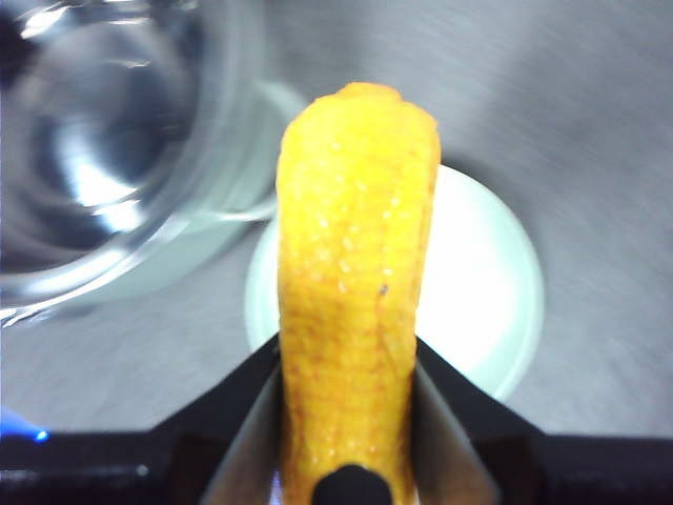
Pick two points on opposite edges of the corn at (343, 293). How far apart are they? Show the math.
True size ≈ 3.0 cm
Opposite edges: (278, 293), (420, 293)
Apparent size = 420 - 278 = 142 px
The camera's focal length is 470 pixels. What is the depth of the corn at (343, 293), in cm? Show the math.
Distance from the camera = focal length · true size / apparent size = 470 · 3.0 / 142 = 9.9 cm
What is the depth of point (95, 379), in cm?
36.1
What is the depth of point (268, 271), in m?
0.336
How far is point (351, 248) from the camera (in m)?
0.092
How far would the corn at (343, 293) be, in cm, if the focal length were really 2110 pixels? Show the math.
Distance from the camera = focal length · true size / apparent size = 2110 · 3.0 / 142 = 44.6 cm
